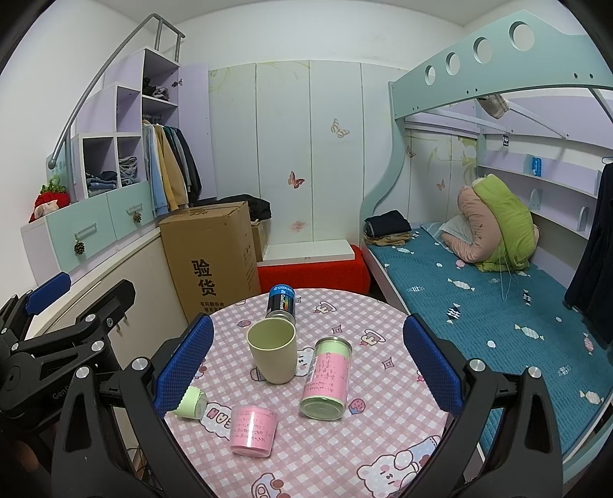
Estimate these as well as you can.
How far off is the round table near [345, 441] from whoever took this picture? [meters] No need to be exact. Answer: The depth is 0.26 m.
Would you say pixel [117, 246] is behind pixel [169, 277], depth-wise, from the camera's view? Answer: no
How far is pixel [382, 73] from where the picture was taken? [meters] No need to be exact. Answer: I'd say 1.39 m.
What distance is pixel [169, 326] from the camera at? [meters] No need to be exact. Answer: Somewhere near 1.12 m.
